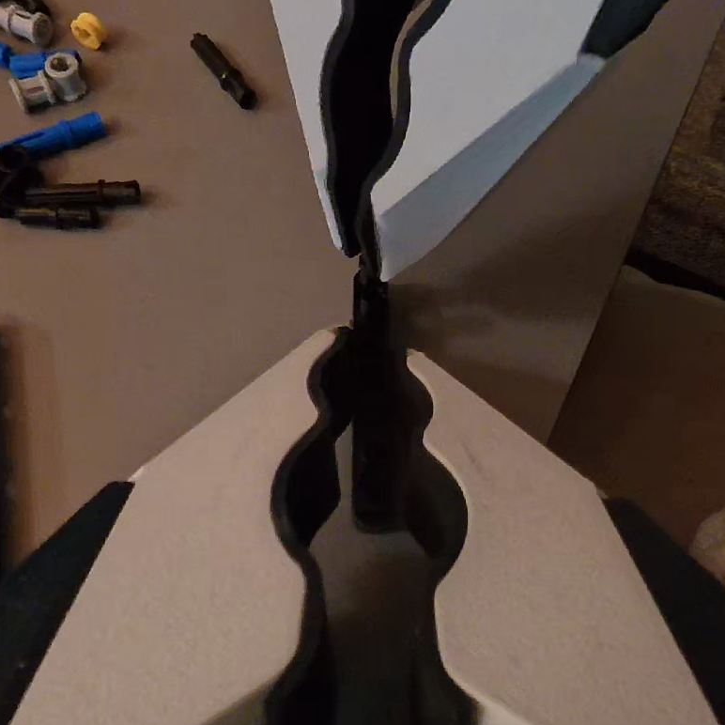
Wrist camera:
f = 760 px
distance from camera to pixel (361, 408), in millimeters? 150 mm
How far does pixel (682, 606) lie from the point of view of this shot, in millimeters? 77 mm
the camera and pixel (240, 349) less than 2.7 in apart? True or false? False
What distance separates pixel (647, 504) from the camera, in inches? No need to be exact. 7 in
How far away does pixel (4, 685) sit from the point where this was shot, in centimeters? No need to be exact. 7 cm
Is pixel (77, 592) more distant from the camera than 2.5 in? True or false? True
